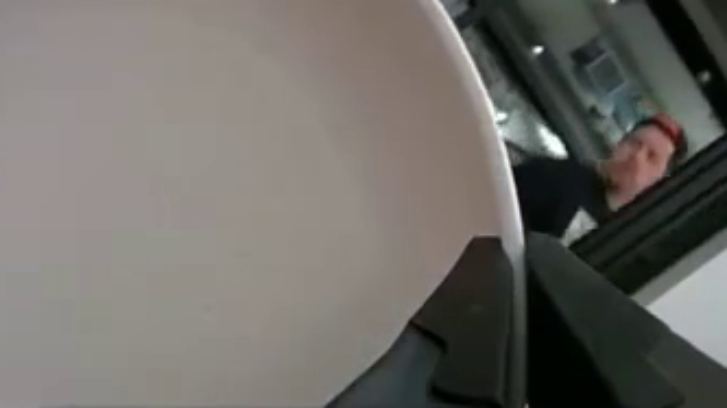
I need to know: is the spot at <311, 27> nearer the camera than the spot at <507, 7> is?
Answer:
yes
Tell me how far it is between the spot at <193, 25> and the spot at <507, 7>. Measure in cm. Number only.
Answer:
324.3
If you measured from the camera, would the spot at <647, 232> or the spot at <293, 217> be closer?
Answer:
spot at <293, 217>
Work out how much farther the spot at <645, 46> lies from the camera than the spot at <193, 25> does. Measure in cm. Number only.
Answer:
301.1
